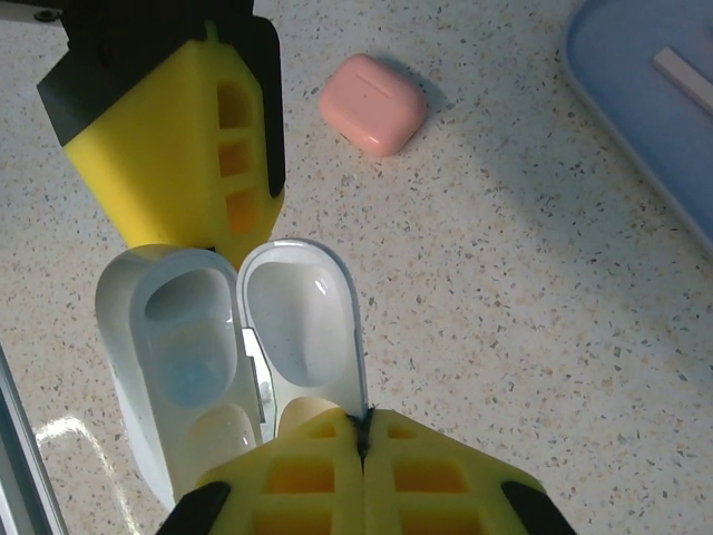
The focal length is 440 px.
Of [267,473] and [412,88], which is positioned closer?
[267,473]

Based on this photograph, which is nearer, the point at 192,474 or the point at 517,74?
the point at 192,474

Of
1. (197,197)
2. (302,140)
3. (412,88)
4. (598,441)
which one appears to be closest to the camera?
(197,197)

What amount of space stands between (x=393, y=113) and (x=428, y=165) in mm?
34

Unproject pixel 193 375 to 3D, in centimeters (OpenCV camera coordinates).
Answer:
(-3.2, 2.0, 8.4)

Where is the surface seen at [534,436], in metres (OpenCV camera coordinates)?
(0.086, 0.080, 0.211)

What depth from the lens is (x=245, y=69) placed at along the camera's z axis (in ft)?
0.305

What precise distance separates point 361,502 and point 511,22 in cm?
26.2

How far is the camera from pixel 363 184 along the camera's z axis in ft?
0.831

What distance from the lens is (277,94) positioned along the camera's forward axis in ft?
0.339

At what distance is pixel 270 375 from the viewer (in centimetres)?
8.6

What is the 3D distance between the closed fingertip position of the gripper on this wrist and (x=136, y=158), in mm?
80

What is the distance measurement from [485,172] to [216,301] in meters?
0.187

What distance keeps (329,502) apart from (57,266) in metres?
0.336

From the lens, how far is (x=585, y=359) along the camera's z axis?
20.9 centimetres

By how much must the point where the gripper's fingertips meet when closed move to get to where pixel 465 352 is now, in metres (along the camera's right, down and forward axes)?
(0.054, 0.007, 0.133)

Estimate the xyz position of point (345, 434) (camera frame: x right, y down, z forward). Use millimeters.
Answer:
(-2, 29, 78)

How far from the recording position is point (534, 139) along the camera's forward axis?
22.9cm

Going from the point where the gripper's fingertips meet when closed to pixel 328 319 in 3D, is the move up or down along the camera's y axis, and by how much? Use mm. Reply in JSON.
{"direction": "up", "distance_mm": 26}

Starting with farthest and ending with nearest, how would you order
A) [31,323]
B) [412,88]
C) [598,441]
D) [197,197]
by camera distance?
[31,323] → [412,88] → [598,441] → [197,197]

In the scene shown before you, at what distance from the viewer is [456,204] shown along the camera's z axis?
0.776ft

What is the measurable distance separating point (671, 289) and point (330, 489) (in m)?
0.203

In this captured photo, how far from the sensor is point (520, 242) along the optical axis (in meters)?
0.224

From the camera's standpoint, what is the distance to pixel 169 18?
0.084 meters

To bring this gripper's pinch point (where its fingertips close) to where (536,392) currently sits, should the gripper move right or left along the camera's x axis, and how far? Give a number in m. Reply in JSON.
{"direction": "right", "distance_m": 0.086}

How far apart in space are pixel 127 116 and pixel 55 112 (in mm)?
23

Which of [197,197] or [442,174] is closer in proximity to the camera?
[197,197]
